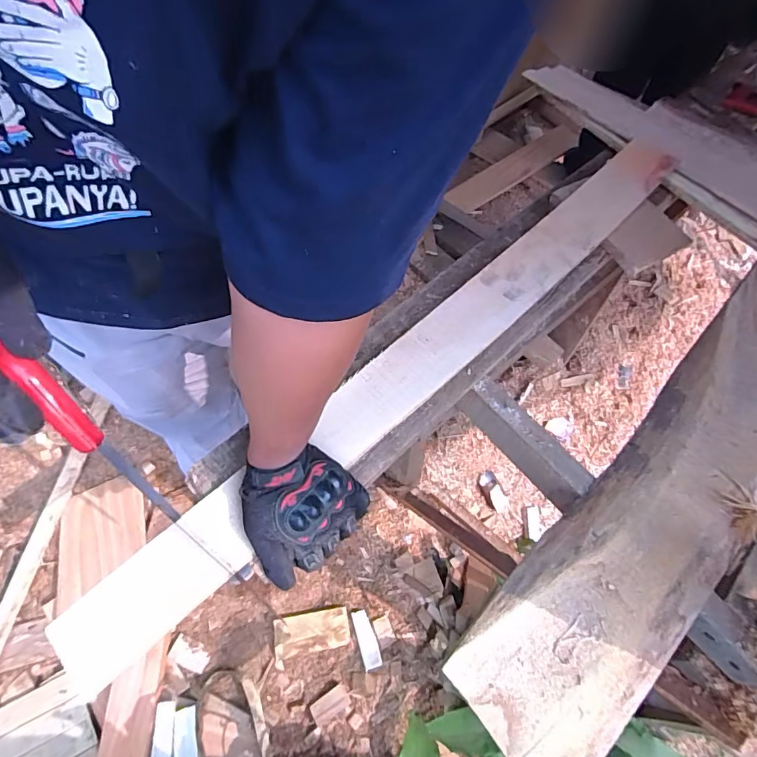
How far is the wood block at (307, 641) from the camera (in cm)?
103.9
